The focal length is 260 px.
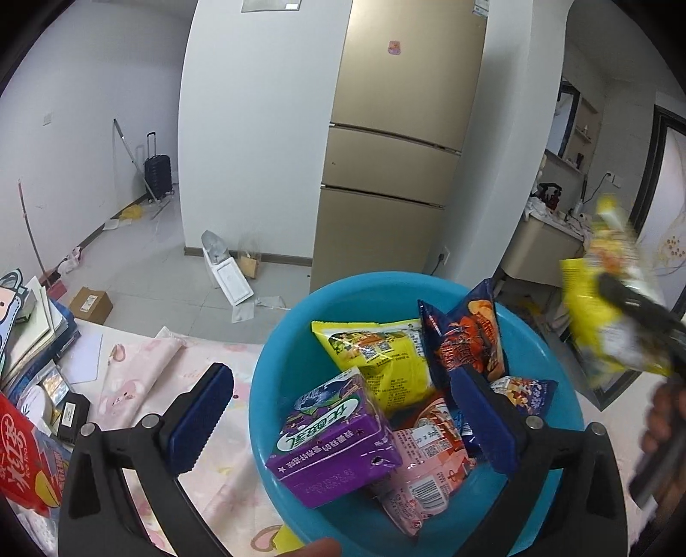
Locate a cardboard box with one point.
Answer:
[90, 304]

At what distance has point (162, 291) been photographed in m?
1.355

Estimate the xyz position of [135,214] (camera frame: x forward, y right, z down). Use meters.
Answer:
(2.000, -2.118, -0.762)

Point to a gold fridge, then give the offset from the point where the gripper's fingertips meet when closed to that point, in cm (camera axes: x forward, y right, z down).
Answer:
(386, 150), offset (74.3, 16.4, -55.2)

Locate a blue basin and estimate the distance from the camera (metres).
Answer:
(275, 343), 0.213 metres

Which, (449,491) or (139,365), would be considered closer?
(449,491)

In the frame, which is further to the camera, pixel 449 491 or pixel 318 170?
pixel 318 170

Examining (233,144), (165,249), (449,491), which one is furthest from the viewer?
(165,249)

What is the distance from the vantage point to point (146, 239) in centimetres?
176.0

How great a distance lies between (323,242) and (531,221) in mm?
1113

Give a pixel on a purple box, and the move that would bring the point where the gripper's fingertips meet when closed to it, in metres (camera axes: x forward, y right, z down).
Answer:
(335, 437), offset (-0.015, -0.003, 0.039)

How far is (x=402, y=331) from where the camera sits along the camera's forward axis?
0.263 metres

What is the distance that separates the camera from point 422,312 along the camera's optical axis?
0.937ft

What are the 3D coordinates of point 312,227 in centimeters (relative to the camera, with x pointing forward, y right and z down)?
(162.3, -18.7, -38.7)

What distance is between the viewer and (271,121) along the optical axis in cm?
119.7

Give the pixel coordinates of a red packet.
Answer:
(26, 454)

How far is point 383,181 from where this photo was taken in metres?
0.951

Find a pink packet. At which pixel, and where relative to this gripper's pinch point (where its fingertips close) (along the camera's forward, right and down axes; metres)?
(429, 463), offset (0.027, 0.065, 0.096)

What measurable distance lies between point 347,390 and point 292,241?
5.249ft

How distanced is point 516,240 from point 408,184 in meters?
0.781

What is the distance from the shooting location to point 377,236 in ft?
3.604

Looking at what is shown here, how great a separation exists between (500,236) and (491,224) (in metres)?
0.100

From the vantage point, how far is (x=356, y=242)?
1.114 m
